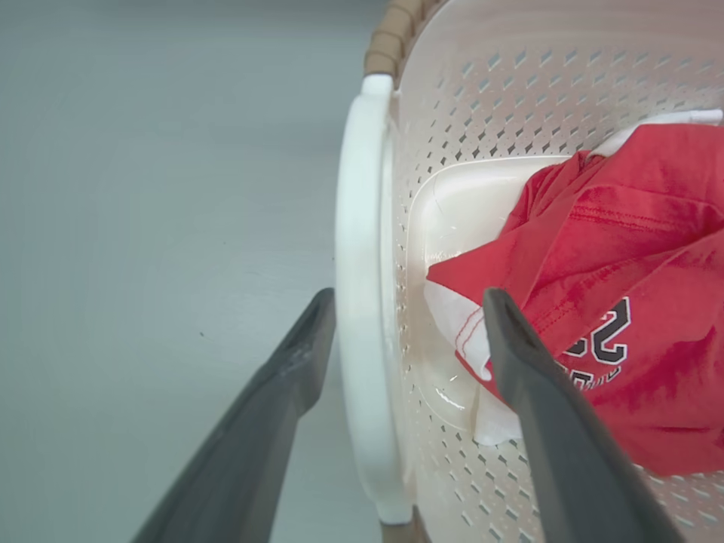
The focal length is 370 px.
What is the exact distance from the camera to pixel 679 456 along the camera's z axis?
15.0 centimetres

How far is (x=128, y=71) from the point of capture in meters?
0.242

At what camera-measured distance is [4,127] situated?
242 millimetres

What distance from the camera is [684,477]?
151 mm

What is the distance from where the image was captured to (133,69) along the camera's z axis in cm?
24.2

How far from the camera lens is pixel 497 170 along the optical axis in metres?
0.203

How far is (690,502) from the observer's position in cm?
13.9

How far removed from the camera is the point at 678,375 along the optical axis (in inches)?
5.74

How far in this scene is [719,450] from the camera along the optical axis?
0.145 m
